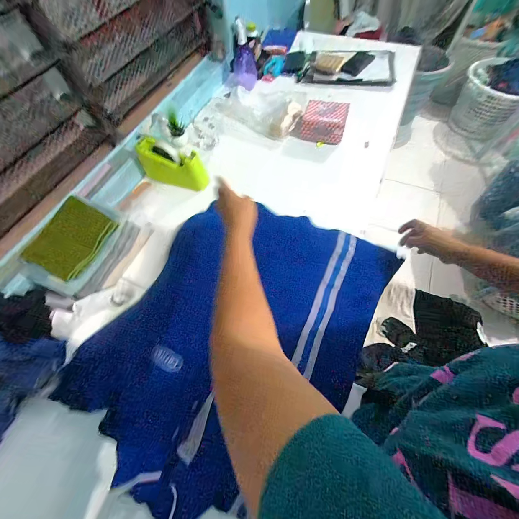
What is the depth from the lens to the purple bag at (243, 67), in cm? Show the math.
Edges: (242, 45), (247, 90)
Real size across the line of sight ≈ 17.1 cm
Apparent size = √((247 − 242)² + (90 − 45)²) = 45 px
Focal length ≈ 250 px
Distance from the camera = focal length × real size ÷ apparent size = 250 × 17.1 ÷ 45 = 95.0 cm
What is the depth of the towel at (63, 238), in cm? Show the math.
Edges: (95, 206), (47, 271)
Real size across the line of sight ≈ 18.2 cm
Apparent size = √((95 − 47)² + (271 − 206)²) = 81 px
Distance from the camera = focal length × real size ÷ apparent size = 250 × 18.2 ÷ 81 = 56.2 cm
